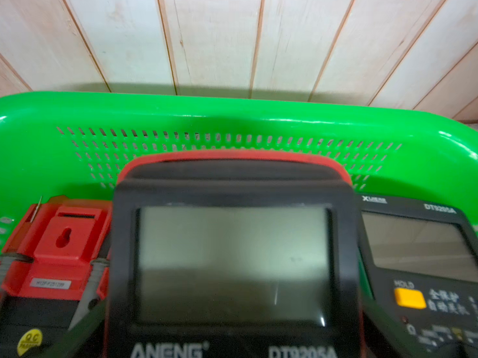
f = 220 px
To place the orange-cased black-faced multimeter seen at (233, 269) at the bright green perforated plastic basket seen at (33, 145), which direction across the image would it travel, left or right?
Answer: left
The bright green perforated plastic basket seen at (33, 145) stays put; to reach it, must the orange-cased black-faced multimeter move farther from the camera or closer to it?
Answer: farther
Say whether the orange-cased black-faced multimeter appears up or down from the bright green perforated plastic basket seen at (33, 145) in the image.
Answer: down
